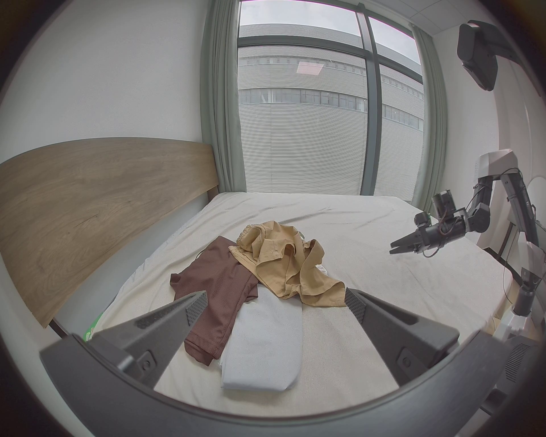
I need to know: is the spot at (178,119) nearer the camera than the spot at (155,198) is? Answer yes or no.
No.
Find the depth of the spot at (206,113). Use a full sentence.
From where the picture was taken, the spot at (206,113) is about 109.1 cm away.
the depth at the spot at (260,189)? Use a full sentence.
From the lens, the spot at (260,189) is about 151.3 cm away.
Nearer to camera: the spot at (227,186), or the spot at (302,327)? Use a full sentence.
Of the spot at (227,186) and the spot at (302,327), the camera is closer to the spot at (302,327).
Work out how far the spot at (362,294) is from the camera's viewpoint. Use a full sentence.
Seen from the camera, the spot at (362,294) lies at a depth of 8.0 cm.
